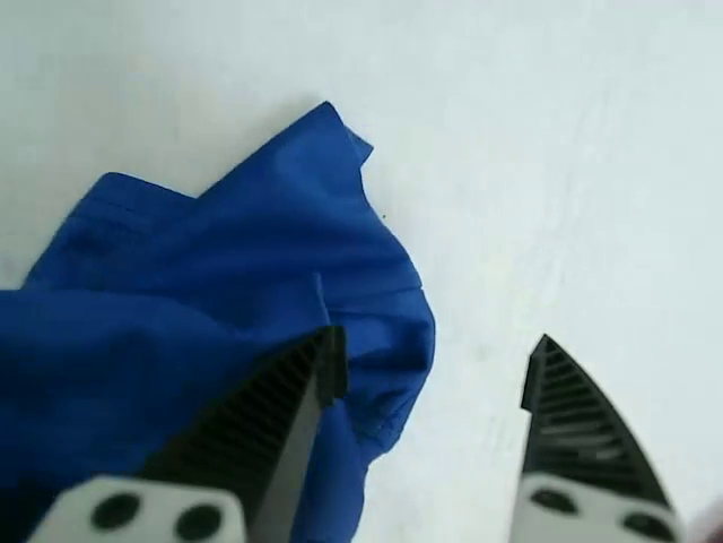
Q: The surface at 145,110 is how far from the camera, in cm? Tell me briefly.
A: The surface at 145,110 sits 16.7cm from the camera.
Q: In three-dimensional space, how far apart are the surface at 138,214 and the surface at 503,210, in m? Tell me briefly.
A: The distance of the surface at 138,214 from the surface at 503,210 is about 0.123m.
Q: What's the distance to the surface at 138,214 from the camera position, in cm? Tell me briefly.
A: The estimated depth of the surface at 138,214 from the camera is 16.4cm.
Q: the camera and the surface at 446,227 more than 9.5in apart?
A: No.
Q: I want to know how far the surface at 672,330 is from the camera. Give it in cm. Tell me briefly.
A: From where the picture was taken, the surface at 672,330 is about 18.8cm away.
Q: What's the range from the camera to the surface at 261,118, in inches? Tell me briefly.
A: In this image, the depth of the surface at 261,118 is roughly 6.7in.
